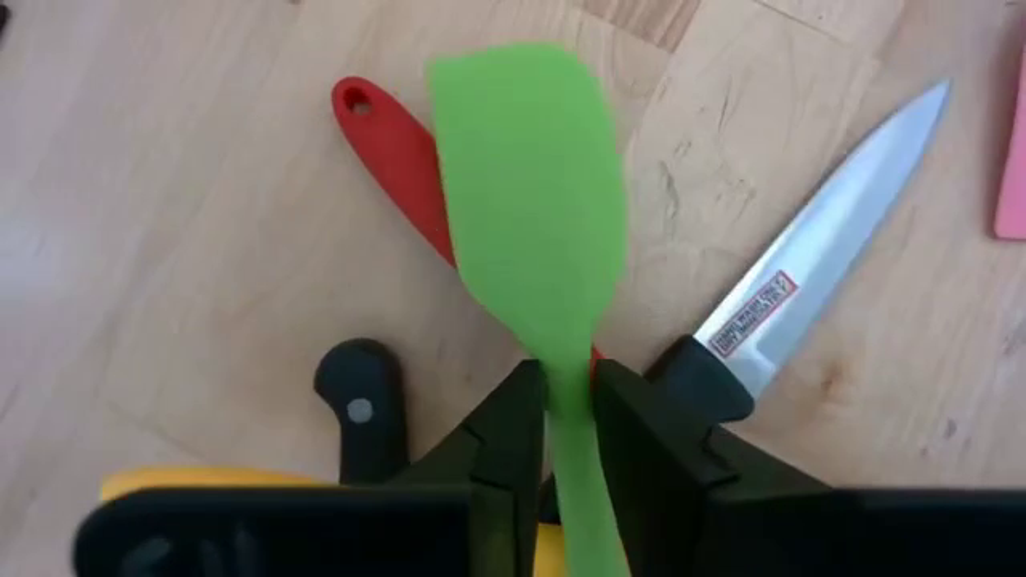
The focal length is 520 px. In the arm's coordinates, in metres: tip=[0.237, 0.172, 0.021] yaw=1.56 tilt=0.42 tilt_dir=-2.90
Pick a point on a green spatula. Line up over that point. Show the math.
Green spatula: pixel (537, 241)
Where the gripper would land: (564, 380)
Error right in the picture ≈ -0.005 m
Error up in the picture ≈ 0.029 m
Picture right, in the arm's axes = (cos(yaw), sin(yaw)) = (cos(1.56), sin(1.56)) = (0.011, 1.000)
Picture up, in the arm's axes = (-sin(yaw), cos(yaw)) = (-1.000, 0.011)
Move = error right * picture right + error up * picture up = -0.005 * (0.011, 1.000) + 0.029 * (-1.000, 0.011) = (-0.029, -0.005) m
New position = tip + move = (0.237, 0.172) + (-0.029, -0.005) = (0.208, 0.167) m
Length of the move = sqrt((-0.029)^2 + (-0.005)^2) = 0.029 m
Lined up before the move (within 0.02 m)? 0.029 >= 0.02, so no
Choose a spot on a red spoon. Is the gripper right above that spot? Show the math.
Red spoon: pixel (393, 151)
Where the gripper would land: (564, 380)
Error right in the picture ≈ -0.042 m
Error up in the picture ≈ 0.055 m
Picture right, in the arm's axes = (cos(yaw), sin(yaw)) = (cos(1.56), sin(1.56)) = (0.011, 1.000)
Picture up, in the arm's axes = (-sin(yaw), cos(yaw)) = (-1.000, 0.011)
Move = error right * picture right + error up * picture up = -0.042 * (0.011, 1.000) + 0.055 * (-1.000, 0.011) = (-0.055, -0.041) m
New position = tip + move = (0.237, 0.172) + (-0.055, -0.041) = (0.182, 0.131) m
Length of the move = sqrt((-0.055)^2 + (-0.041)^2) = 0.069 m
Lined up (within 0.02 m)? 0.069 >= 0.02, so no
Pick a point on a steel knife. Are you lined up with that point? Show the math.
Steel knife: pixel (802, 265)
Where the gripper would land: (564, 380)
Error right in the picture ≈ 0.059 m
Error up in the picture ≈ 0.027 m
Picture right, in the arm's axes = (cos(yaw), sin(yaw)) = (cos(1.56), sin(1.56)) = (0.011, 1.000)
Picture up, in the arm's axes = (-sin(yaw), cos(yaw)) = (-1.000, 0.011)
Move = error right * picture right + error up * picture up = 0.059 * (0.011, 1.000) + 0.027 * (-1.000, 0.011) = (-0.026, 0.059) m
New position = tip + move = (0.237, 0.172) + (-0.026, 0.059) = (0.211, 0.231) m
Length of the move = sqrt((-0.026)^2 + 0.059^2) = 0.064 m
Lined up (within 0.02 m)? 0.064 >= 0.02, so no
